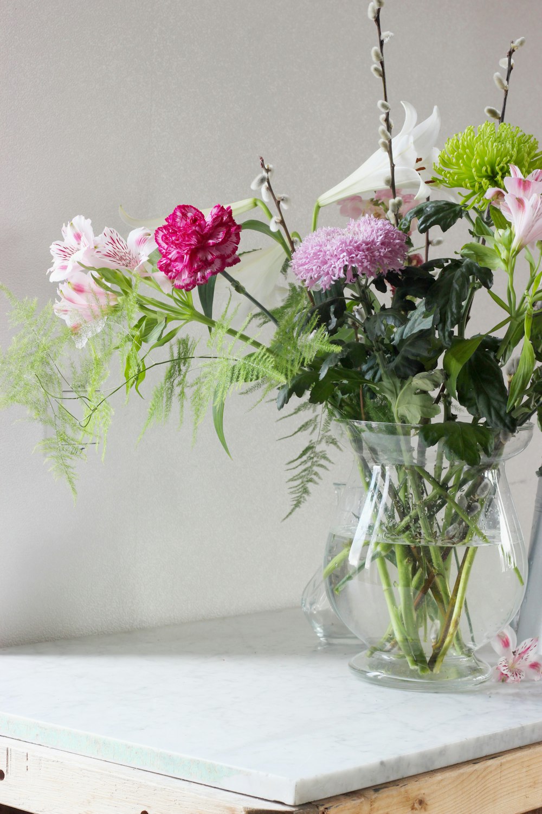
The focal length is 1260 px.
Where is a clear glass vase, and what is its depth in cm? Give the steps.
Pixel: (423, 556)
Endpoints: (416, 426), (431, 690)
Size in the image = √((431 - 416)² + (690 - 426)²) = 264 px
Real size ≈ 22.2 cm
Distance = focal length × real size / size in the image = 1260 × 22.2 / 264 = 106.0 cm
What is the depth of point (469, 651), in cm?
108.0
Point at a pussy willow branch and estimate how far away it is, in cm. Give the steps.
Pixel: (387, 112)
Endpoints: (378, 10), (395, 224)
Size in the image = √((395 - 378)² + (224 - 10)²) = 215 px
Real size ≈ 17.3 cm
Distance = focal length × real size / size in the image = 1260 × 17.3 / 215 = 101.4 cm
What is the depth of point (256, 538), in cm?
138.1
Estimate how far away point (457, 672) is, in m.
1.07
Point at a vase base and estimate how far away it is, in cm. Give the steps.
Pixel: (415, 681)
Endpoints: (350, 668), (488, 676)
Size in the image = √((488 - 350)² + (676 - 668)²) = 138 px
Real size ≈ 11.7 cm
Distance = focal length × real size / size in the image = 1260 × 11.7 / 138 = 106.8 cm
